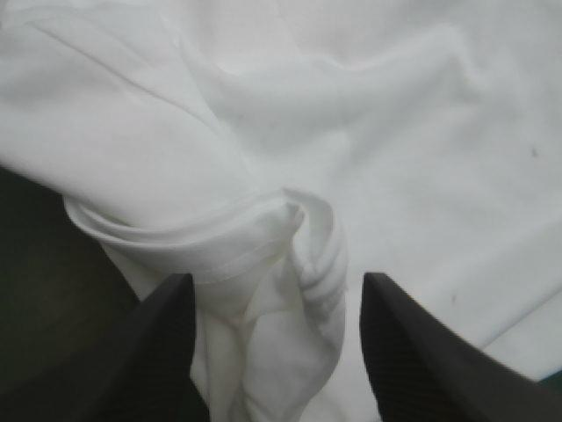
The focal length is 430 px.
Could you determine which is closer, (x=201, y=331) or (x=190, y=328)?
(x=190, y=328)

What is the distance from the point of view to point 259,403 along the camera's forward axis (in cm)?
15.2

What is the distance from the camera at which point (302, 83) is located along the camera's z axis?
7.27 inches

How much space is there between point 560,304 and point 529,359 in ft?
0.099

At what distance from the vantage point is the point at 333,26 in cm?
18.6

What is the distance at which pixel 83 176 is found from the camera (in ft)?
0.491

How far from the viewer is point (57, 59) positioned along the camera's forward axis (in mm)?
156

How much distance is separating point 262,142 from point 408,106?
0.220 feet

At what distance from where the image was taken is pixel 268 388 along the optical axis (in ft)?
0.500

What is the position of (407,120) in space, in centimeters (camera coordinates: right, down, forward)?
(5.7, -3.1, 19.3)

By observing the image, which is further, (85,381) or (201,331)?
(201,331)

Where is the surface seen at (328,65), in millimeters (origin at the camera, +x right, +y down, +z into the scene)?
(22, -53, 186)

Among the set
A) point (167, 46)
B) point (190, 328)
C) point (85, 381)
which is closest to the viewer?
point (85, 381)

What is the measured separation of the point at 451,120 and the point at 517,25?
2.03 inches

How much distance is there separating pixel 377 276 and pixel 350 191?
8.2cm

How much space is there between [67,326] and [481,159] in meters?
0.194

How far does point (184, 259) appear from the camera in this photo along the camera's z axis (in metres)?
0.154

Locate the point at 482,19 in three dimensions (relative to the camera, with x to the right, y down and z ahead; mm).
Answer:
(91, -75, 194)

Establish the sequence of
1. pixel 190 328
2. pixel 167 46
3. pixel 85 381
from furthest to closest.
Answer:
1. pixel 167 46
2. pixel 190 328
3. pixel 85 381

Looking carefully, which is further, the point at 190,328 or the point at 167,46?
the point at 167,46

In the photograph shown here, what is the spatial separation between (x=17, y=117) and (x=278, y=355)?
0.124 meters

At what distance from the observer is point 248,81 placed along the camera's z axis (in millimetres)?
180

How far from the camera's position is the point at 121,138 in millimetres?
159
